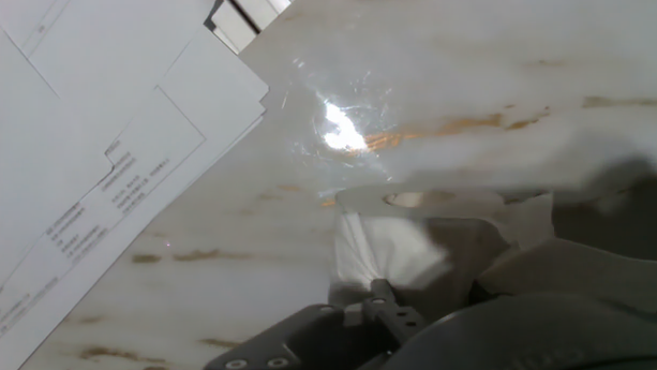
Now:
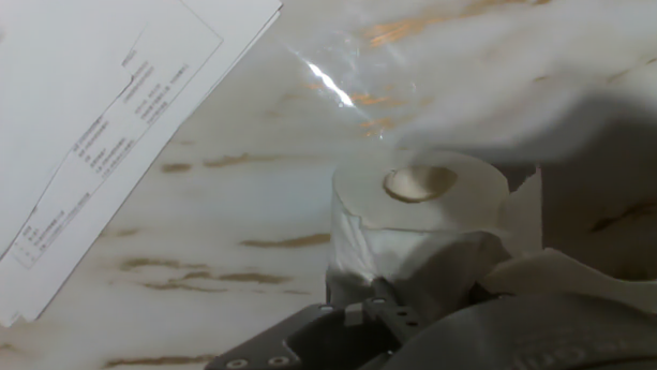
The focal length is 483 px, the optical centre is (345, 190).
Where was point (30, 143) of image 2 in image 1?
[5, 222]
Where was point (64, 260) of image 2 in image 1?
[25, 342]
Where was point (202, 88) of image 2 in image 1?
[180, 182]
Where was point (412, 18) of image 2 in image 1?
[390, 132]
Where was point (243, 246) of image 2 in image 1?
[206, 343]
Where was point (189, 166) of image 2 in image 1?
[158, 258]
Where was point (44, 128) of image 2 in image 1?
[21, 209]
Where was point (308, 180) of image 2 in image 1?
[277, 281]
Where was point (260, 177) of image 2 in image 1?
[230, 274]
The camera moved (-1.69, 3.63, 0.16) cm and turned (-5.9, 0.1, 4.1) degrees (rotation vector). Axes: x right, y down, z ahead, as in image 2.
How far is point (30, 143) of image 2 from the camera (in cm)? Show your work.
In image 1: (5, 222)
Lens distortion: small
Without the rotation = (5, 222) rotated by (5.9, -0.1, -4.1) degrees = (7, 196)
Shift in y = 196 - 143 = 53 px
Pixels from centre = 196 - 190 = 6 px
Depth = (focal length * move down - pixels from centre * move ahead) / shift = (483 * 3.63 - 6 * 0.16) / 53 = (1753.29 - 0.96) / 53 = 1752.33 / 53 = 33.1 cm
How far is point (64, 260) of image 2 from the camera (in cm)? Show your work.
In image 1: (25, 342)
Lens distortion: small
Without the rotation = (25, 342) rotated by (5.9, -0.1, -4.1) degrees = (43, 311)
Shift in y = 311 - 260 = 51 px
Pixels from centre = 311 - 190 = 121 px
Depth = (focal length * move down - pixels from centre * move ahead) / shift = (483 * 3.63 - 121 * 0.16) / 51 = (1753.29 - 19.36) / 51 = 1733.93 / 51 = 34.0 cm
